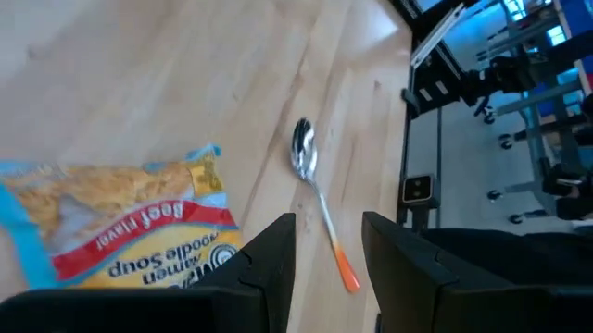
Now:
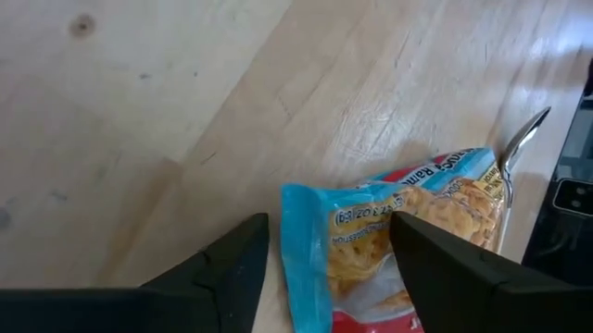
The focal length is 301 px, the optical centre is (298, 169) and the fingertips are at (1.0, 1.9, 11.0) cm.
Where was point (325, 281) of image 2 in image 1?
[33, 227]
